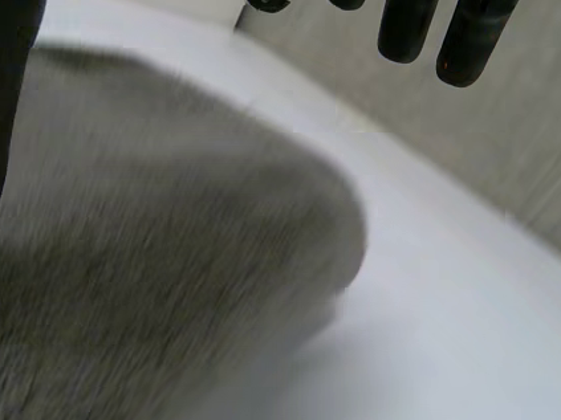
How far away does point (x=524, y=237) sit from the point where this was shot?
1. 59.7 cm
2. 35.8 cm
1
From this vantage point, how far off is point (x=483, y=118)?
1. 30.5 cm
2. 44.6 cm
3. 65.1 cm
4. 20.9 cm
3
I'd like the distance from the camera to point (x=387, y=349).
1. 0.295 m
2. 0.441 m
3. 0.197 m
1
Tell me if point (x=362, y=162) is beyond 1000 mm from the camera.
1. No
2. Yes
1
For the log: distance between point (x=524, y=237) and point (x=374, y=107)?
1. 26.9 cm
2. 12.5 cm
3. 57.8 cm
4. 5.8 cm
1
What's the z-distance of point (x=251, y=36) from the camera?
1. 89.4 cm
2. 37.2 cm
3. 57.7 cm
1
